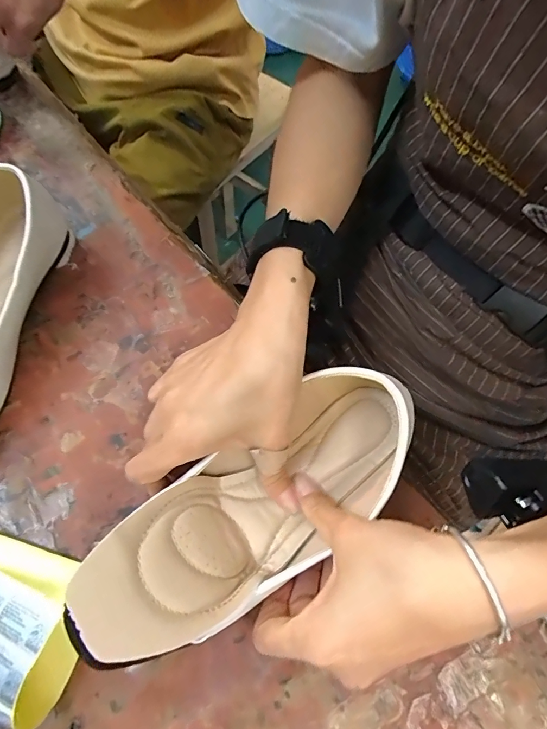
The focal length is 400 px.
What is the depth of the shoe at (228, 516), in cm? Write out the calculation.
Edge pixels: (76, 649), (409, 393)
Actual size parallel to the image plane ≈ 25.3 cm
Size in pixels = √((409 − 76)² + (649 − 393)²) = 420 px
Depth = focal length × actual size ÷ size in pixels = 400 × 25.3 ÷ 420 = 24.1 cm
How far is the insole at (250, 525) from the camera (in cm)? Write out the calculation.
Edge pixels: (72, 643), (396, 419)
Actual size parallel to the image plane ≈ 23.8 cm
Size in pixels = √((396 − 72)² + (643 − 419)²) = 394 px
Depth = focal length × actual size ÷ size in pixels = 400 × 23.8 ÷ 394 = 24.2 cm
